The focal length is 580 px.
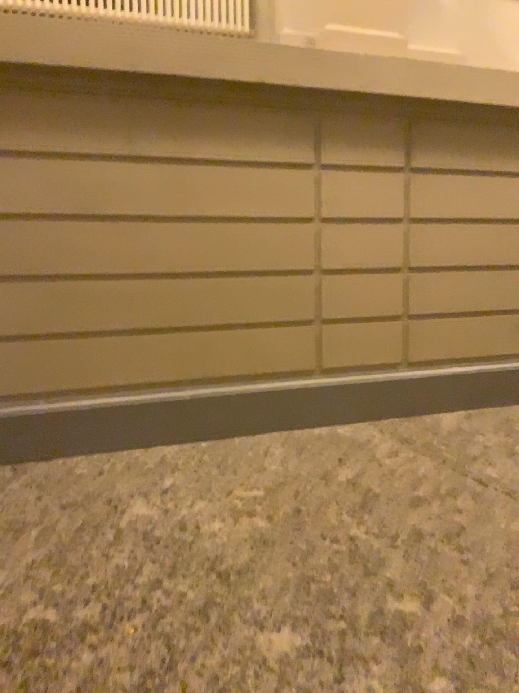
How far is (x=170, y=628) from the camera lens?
5.01 feet

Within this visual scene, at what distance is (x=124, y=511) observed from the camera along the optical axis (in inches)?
90.5

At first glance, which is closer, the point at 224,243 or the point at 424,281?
the point at 224,243

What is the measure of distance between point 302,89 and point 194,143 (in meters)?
0.71

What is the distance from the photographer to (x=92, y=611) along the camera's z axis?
5.30 ft

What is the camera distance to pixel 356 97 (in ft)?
11.2

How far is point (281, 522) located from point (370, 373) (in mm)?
1660

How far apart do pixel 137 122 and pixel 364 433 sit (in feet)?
6.98

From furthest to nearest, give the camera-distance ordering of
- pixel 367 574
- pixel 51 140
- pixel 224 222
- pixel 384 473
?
pixel 224 222
pixel 51 140
pixel 384 473
pixel 367 574

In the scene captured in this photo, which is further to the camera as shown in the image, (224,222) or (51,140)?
(224,222)

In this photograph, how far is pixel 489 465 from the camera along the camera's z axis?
2.73 meters

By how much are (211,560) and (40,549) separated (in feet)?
2.02

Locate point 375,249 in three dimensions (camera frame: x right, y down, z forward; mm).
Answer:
(728, -556, 3576)

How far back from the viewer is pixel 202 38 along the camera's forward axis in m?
3.02

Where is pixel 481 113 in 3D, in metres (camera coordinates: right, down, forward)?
(1.44, -1.45, 3.72)

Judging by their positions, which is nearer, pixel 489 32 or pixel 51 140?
pixel 51 140

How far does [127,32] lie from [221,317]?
1519 mm

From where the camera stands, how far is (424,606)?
161 cm

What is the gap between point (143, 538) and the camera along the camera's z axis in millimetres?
2059

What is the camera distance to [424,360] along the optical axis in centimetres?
378

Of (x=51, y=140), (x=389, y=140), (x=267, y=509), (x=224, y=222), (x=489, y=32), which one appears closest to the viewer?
(x=267, y=509)

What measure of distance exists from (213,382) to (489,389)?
184 cm

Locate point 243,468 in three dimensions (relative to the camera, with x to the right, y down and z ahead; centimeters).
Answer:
(-7, 63, 280)
